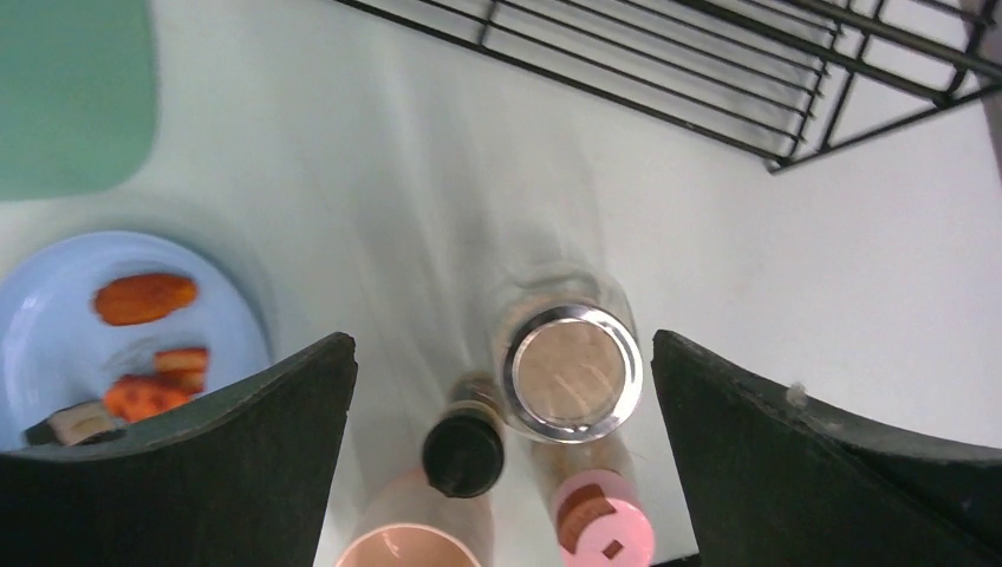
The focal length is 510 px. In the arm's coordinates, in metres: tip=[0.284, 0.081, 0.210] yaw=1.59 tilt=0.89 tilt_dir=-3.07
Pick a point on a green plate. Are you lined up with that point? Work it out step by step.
Green plate: pixel (78, 77)
Where the gripper would land, going straight down: (517, 322)
Offset right in the picture ≈ -0.243 m
Offset up in the picture ≈ 0.132 m
Picture right, in the arm's axes = (cos(yaw), sin(yaw)) = (cos(1.59), sin(1.59)) = (-0.019, 1.000)
Picture up, in the arm's axes = (-sin(yaw), cos(yaw)) = (-1.000, -0.019)
Move = offset right × picture right + offset up × picture up = -0.243 × (-0.019, 1.000) + 0.132 × (-1.000, -0.019) = (-0.127, -0.246) m
Goal = tip + move = (0.284, 0.081) + (-0.127, -0.246) = (0.157, -0.165) m
Length of the move = √((-0.127)² + (-0.246)²) = 0.277 m
Lined up (within 0.02 m)? 0.277 ≥ 0.02, so no
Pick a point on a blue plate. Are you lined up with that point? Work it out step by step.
Blue plate: pixel (67, 353)
Where the gripper would land, going straight down: (517, 322)
Offset right in the picture ≈ -0.314 m
Offset up in the picture ≈ -0.030 m
Picture right, in the arm's axes = (cos(yaw), sin(yaw)) = (cos(1.59), sin(1.59)) = (-0.019, 1.000)
Picture up, in the arm's axes = (-sin(yaw), cos(yaw)) = (-1.000, -0.019)
Move = offset right × picture right + offset up × picture up = -0.314 × (-0.019, 1.000) + (-0.030) × (-1.000, -0.019) = (0.036, -0.313) m
Goal = tip + move = (0.284, 0.081) + (0.036, -0.313) = (0.320, -0.232) m
Length of the move = √(0.036² + (-0.313)²) = 0.315 m
Lined up (within 0.02 m)? 0.315 ≥ 0.02, so no
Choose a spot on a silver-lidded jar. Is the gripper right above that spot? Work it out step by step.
Silver-lidded jar: pixel (568, 365)
Where the gripper would land, going straight down: (517, 322)
Offset right in the picture ≈ 0.025 m
Offset up in the picture ≈ -0.020 m
Picture right, in the arm's axes = (cos(yaw), sin(yaw)) = (cos(1.59), sin(1.59)) = (-0.019, 1.000)
Picture up, in the arm's axes = (-sin(yaw), cos(yaw)) = (-1.000, -0.019)
Move = offset right × picture right + offset up × picture up = 0.025 × (-0.019, 1.000) + (-0.020) × (-1.000, -0.019) = (0.020, 0.025) m
Goal = tip + move = (0.284, 0.081) + (0.020, 0.025) = (0.304, 0.106) m
Length of the move = √(0.020² + 0.025²) = 0.032 m
Lined up (within 0.02 m)? 0.032 ≥ 0.02, so no
